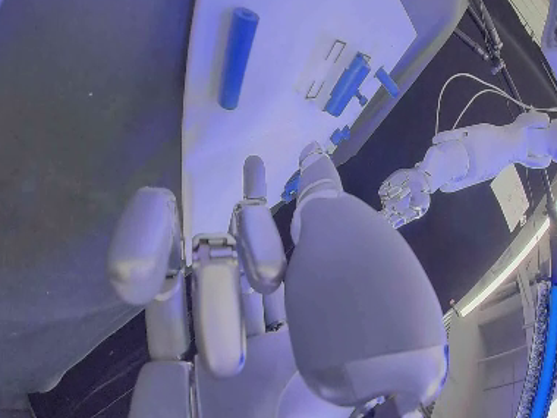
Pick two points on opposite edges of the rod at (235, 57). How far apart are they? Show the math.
Actual size ≈ 5.0 cm
Edge pixels: (224, 109), (246, 8)
Apparent size = √((246 − 224)² + (109 − 8)²) = 103 px
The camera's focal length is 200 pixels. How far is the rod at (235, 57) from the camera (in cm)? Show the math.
Depth = focal length × actual size / apparent size = 200 × 5.0 / 103 = 9.7 cm
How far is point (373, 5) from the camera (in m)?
0.143
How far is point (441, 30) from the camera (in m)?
0.353
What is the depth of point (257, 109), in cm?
16.0
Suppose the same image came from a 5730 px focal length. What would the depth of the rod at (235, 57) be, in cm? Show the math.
Depth = focal length × actual size / apparent size = 5730 × 5.0 / 103 = 278.2 cm
